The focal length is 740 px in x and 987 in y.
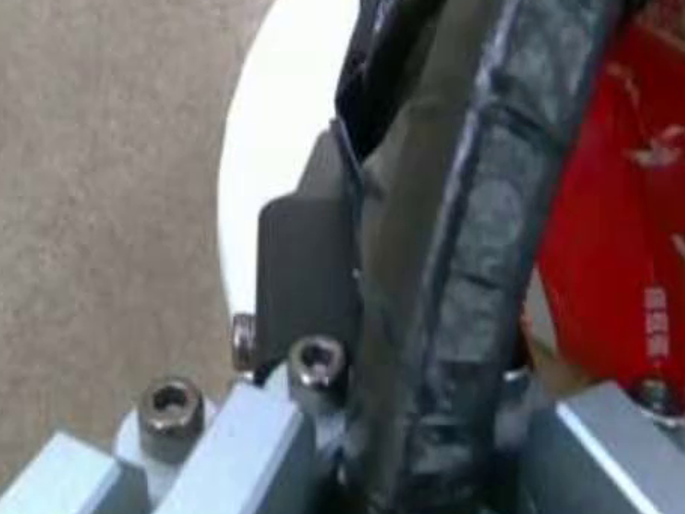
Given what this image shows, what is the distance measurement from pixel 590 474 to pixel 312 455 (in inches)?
1.26

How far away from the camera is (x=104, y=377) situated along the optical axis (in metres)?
0.43

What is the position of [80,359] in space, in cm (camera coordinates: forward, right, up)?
(42.3, -15.4, -4.5)

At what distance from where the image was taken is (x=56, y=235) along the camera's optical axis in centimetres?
43.2

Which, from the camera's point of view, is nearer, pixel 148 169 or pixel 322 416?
pixel 322 416

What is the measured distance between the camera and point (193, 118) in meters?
0.49

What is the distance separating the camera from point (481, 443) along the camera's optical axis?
3.27 inches

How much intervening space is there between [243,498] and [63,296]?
0.38 metres

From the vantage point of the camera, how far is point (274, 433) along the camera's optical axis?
0.09m

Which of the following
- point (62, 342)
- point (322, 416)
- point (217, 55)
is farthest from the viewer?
point (217, 55)

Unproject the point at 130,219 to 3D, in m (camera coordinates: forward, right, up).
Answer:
(0.455, -0.134, 0.018)

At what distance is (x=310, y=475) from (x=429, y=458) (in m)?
0.02

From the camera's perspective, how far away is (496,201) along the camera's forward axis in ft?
0.26

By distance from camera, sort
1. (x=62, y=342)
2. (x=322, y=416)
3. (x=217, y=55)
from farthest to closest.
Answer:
(x=217, y=55), (x=62, y=342), (x=322, y=416)

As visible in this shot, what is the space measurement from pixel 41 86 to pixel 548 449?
16.88 inches

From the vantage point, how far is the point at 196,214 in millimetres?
475

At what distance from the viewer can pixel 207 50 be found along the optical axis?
50.8 centimetres

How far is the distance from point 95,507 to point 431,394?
0.04m

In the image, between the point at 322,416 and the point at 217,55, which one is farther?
the point at 217,55

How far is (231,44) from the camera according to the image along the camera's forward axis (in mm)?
518

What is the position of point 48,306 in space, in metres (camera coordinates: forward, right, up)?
(0.421, -0.173, -0.022)

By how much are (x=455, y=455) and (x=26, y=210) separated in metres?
0.40
